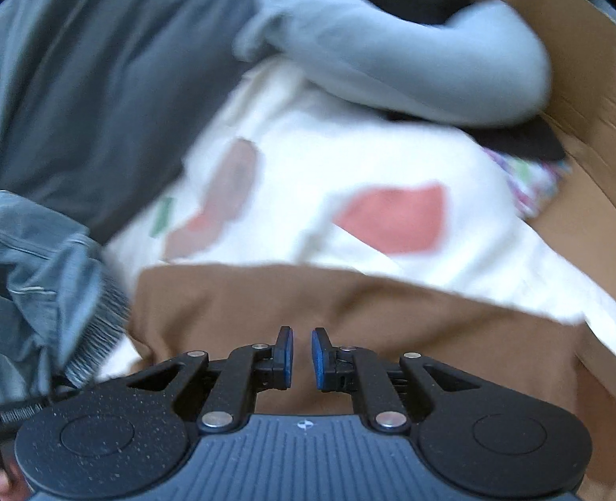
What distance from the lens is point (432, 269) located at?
194 millimetres

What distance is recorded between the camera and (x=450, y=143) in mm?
197

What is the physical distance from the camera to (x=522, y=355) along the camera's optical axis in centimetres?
15.6

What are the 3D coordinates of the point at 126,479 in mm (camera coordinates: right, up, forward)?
(-31, -38, 31)

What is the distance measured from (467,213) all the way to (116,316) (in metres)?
0.34

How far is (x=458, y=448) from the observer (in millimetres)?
42

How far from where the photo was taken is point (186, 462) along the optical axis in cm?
4.0

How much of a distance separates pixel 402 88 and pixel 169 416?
0.723 feet

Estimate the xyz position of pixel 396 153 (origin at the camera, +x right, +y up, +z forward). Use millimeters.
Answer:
(65, 72, 204)

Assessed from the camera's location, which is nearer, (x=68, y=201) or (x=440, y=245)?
(x=440, y=245)

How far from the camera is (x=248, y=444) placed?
47 millimetres

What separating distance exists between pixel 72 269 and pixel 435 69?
37.1 cm

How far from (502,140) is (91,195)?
45.7 cm

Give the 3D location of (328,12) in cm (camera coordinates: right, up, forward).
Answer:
(1.5, 17.4, 16.3)

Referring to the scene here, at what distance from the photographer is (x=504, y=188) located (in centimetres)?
19.7

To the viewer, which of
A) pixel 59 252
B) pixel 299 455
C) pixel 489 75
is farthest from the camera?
pixel 59 252

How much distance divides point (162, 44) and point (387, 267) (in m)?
0.30

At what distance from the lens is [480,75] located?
0.16 meters

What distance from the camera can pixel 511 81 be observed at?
0.525ft

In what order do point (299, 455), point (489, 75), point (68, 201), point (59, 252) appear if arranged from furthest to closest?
point (68, 201) → point (59, 252) → point (489, 75) → point (299, 455)

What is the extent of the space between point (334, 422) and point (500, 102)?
237mm

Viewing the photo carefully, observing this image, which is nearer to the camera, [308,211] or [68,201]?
[308,211]

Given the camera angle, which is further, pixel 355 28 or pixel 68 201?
pixel 68 201
